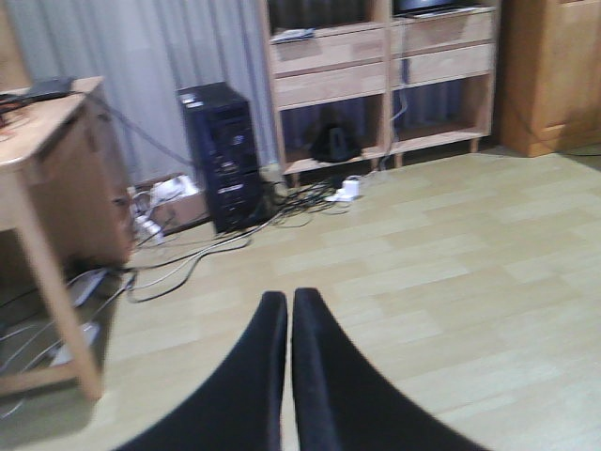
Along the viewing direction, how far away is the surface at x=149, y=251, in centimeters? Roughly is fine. 209 centimeters from the camera.
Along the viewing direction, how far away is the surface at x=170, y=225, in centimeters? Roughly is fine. 219 centimeters from the camera.
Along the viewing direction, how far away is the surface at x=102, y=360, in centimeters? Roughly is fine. 148 centimeters from the camera.
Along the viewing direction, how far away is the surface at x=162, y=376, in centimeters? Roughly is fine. 139 centimeters from the camera.
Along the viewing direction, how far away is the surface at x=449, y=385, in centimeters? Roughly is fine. 123 centimeters from the camera.
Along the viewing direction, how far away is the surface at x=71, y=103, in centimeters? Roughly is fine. 158 centimeters from the camera.
